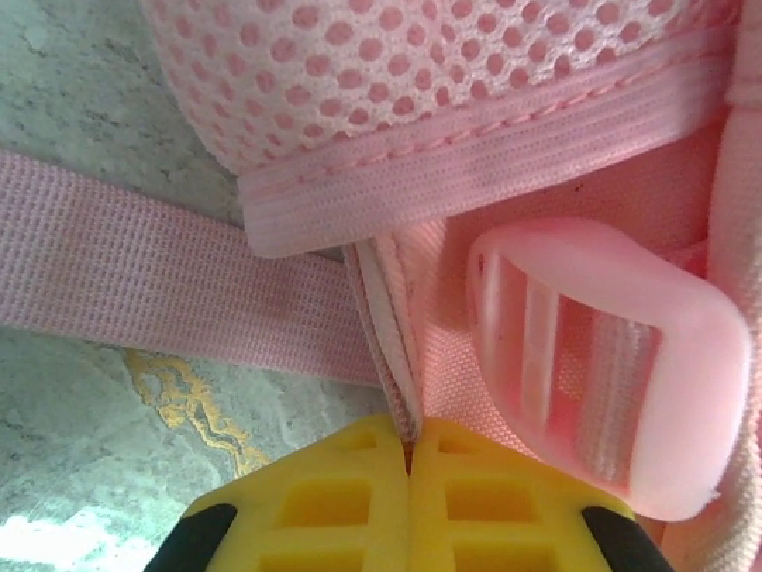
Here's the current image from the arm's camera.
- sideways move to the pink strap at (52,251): Left 0.058 m
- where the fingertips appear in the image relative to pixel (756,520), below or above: Above
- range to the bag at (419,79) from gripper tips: 0.061 m
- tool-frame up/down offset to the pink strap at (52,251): Up 0.031 m
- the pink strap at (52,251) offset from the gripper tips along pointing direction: 0.011 m
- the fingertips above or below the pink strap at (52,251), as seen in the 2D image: Below
